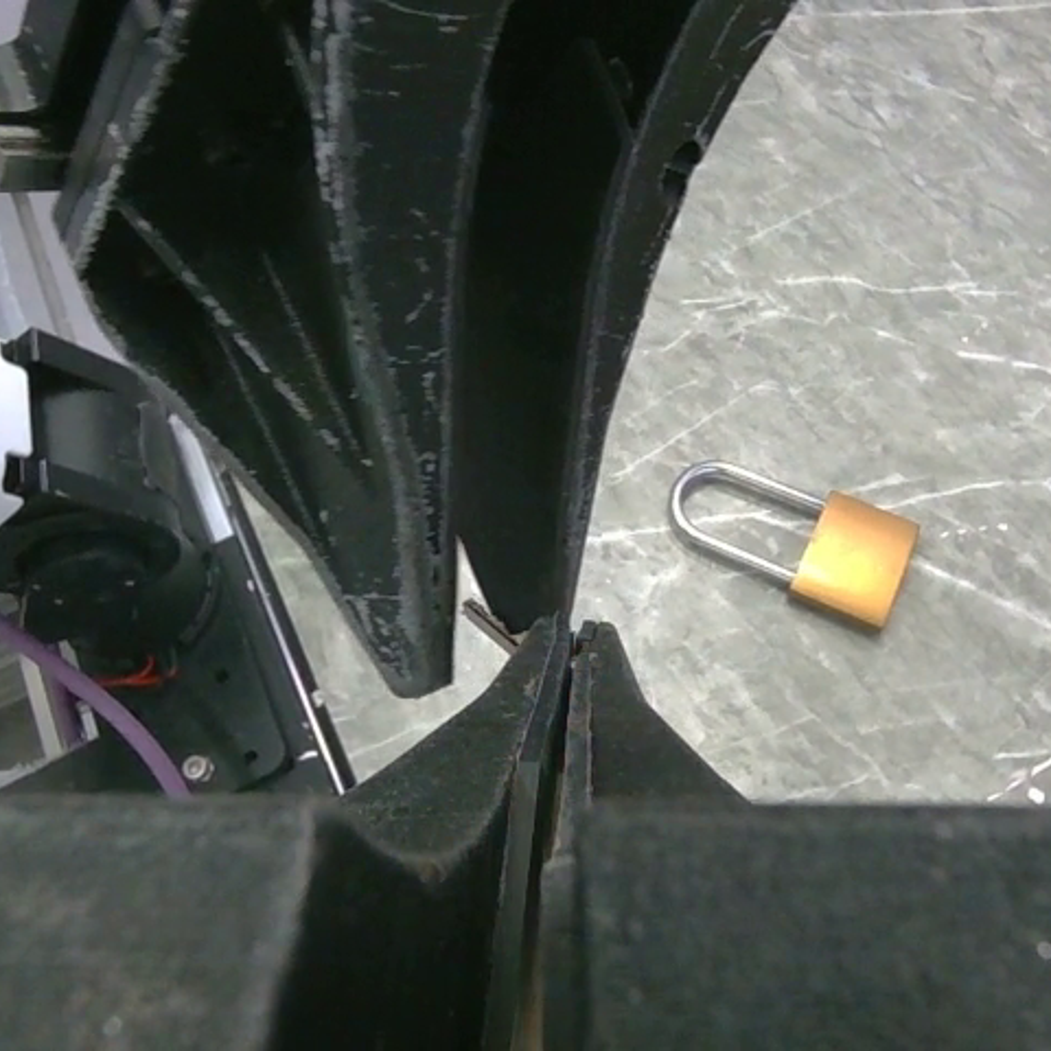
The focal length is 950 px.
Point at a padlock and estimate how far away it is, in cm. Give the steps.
Position in the image: (855, 563)
Opposite edges: (672, 488), (903, 577)
Apparent span = √((903 - 672)² + (577 - 488)²) = 248 px
True span ≈ 11.5 cm
Distance = focal length · true span / apparent span = 950 · 11.5 / 248 = 44.1 cm
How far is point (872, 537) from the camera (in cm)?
43.9
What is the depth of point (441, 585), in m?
0.13
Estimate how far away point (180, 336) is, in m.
0.14
